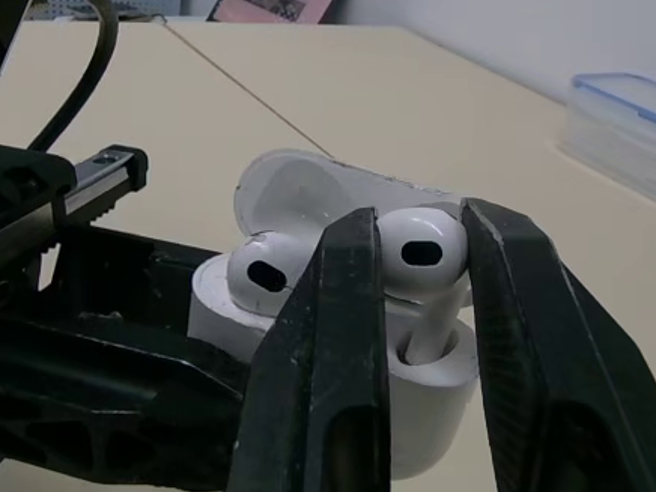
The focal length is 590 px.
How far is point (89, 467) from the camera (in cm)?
9.4
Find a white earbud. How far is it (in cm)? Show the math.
Location: (267, 267)
Endpoints: (244, 309), (281, 233)
Span in the image = √((281 − 244)² + (309 − 233)²) = 85 px
Real span ≈ 1.6 cm
Depth = focal length × real span / span in the image = 590 × 1.6 / 85 = 11.1 cm
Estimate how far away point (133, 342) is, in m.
0.10
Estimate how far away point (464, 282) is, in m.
0.09
